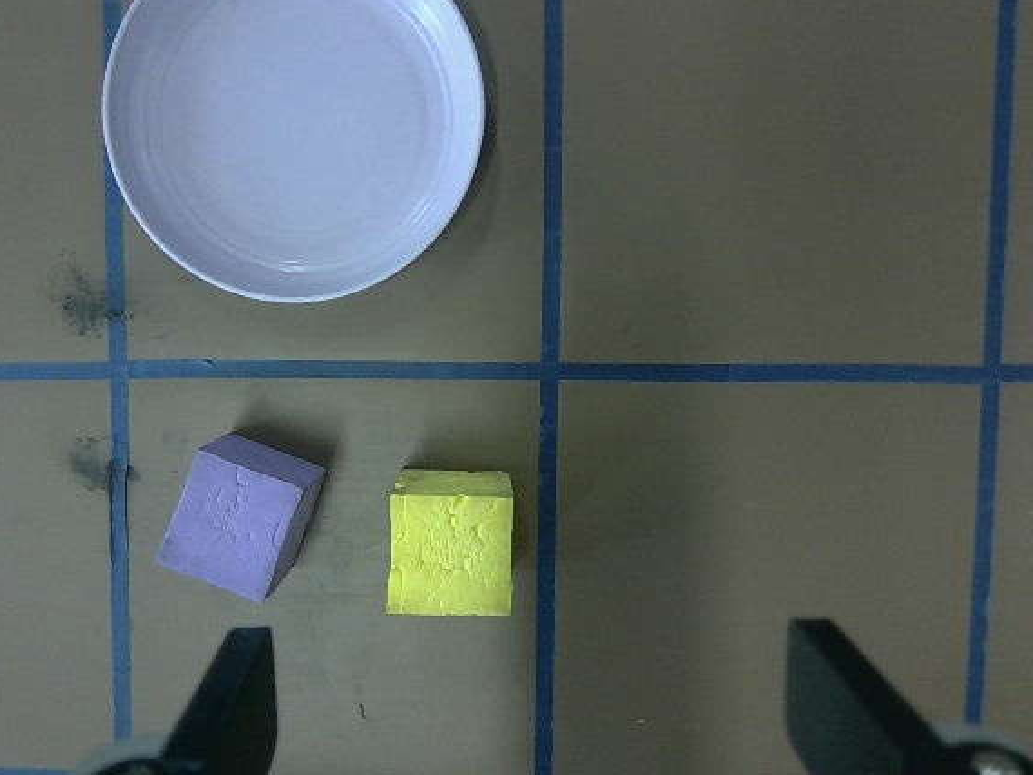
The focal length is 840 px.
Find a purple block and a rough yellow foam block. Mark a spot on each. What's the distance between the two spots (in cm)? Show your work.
Purple block: pixel (249, 495), depth ≈ 41.1 cm
Rough yellow foam block: pixel (450, 516), depth ≈ 40.9 cm
Gap in the image plane ≈ 9.9 cm
Depth gap = 41.1 − 40.9 = 0.2 cm
Straight-line distance = √(gap in the image plane² + depth gap²) = √(9.9² + 0.2²) = 9.9 cm
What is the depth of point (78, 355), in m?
0.470
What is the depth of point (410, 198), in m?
0.452
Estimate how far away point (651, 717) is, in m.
0.473
